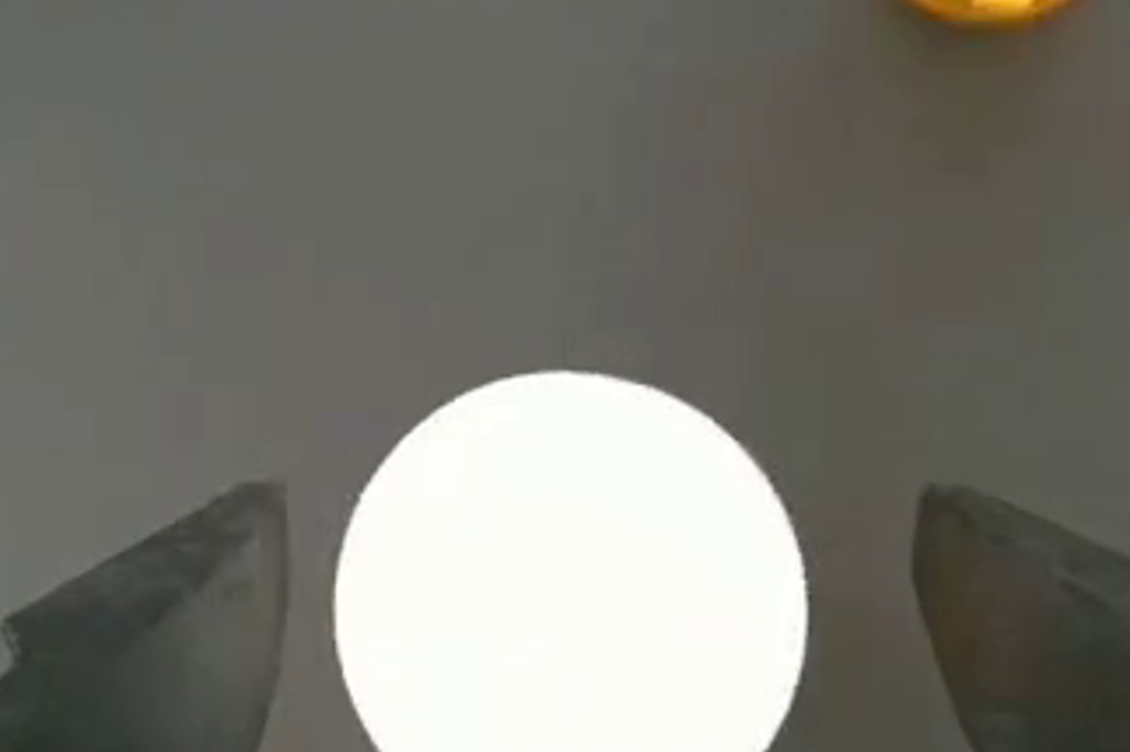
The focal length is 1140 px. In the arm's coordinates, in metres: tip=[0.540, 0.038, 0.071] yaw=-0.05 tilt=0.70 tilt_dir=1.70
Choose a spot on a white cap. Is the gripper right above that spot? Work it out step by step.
White cap: pixel (575, 613)
Spot straight below the gripper: (597, 551)
Error right in the image: about -0.003 m
Error up in the image: about -0.006 m
Image right, in the arm's axes = (cos(yaw), sin(yaw)) = (cos(-0.05), sin(-0.05)) = (0.999, -0.050)
Image up, in the arm's axes = (-sin(yaw), cos(yaw)) = (0.050, 0.999)
Move = error right * image right + error up * image up = -0.003 * (0.999, -0.050) + (-0.006) * (0.050, 0.999) = (-0.003, -0.006) m
Target = tip + move = (0.540, 0.038) + (-0.003, -0.006) = (0.537, 0.032) m
Distance to move = sqrt((-0.003)^2 + (-0.006)^2) = 0.007 m
Lined up (within 0.02 m)? 0.007 < 0.02, so yes
